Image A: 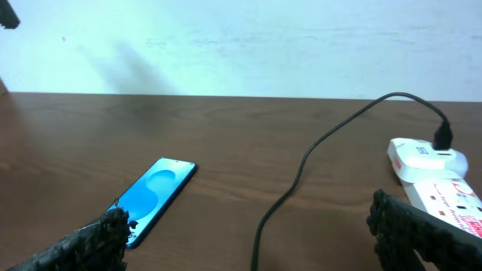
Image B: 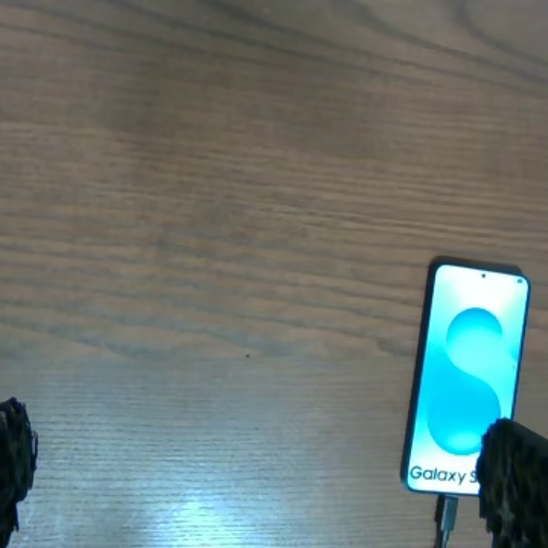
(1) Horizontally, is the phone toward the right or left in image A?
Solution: left
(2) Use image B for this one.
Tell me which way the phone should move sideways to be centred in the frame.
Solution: left
